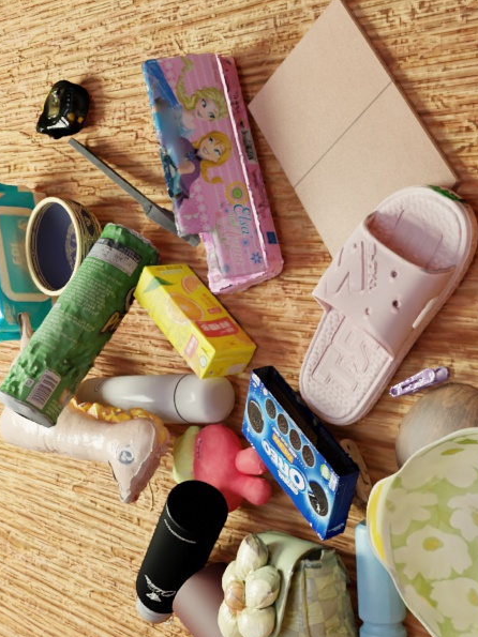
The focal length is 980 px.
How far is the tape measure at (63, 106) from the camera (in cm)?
115.5
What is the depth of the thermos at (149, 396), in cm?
105.7
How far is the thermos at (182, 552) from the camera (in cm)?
101.6
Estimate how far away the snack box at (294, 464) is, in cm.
88.8
